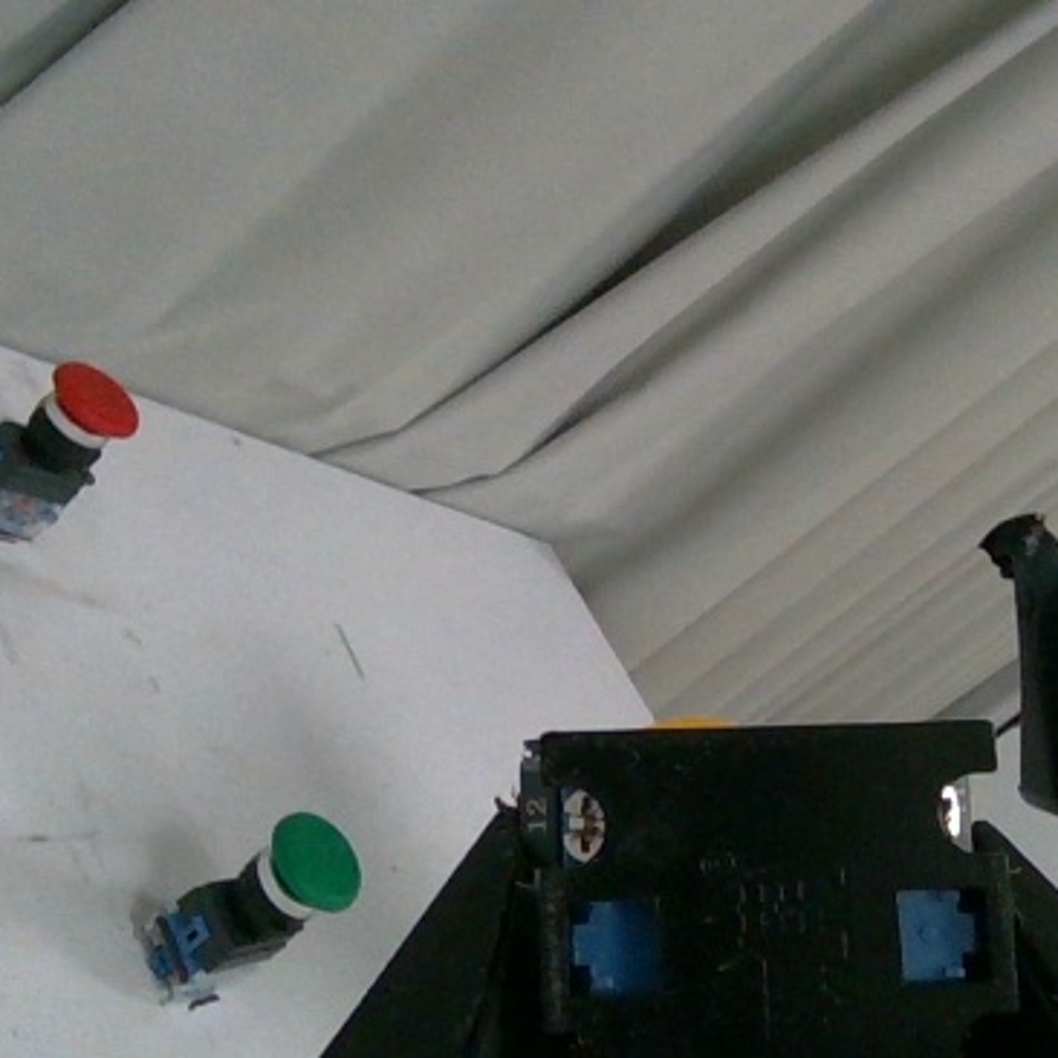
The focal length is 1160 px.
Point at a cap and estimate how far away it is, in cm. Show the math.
Location: (316, 859)
Edge pixels: (286, 820), (345, 909)
Span in the image = √((345 − 286)² + (909 − 820)²) = 107 px
Real span ≈ 3.8 cm
Distance from the camera = focal length × real span / span in the image = 1160 × 3.8 / 107 = 41.2 cm
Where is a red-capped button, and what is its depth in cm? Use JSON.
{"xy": [91, 397], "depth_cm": 46.9}
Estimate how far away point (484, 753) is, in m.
0.72
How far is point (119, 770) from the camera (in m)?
0.46
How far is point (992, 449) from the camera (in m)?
1.13
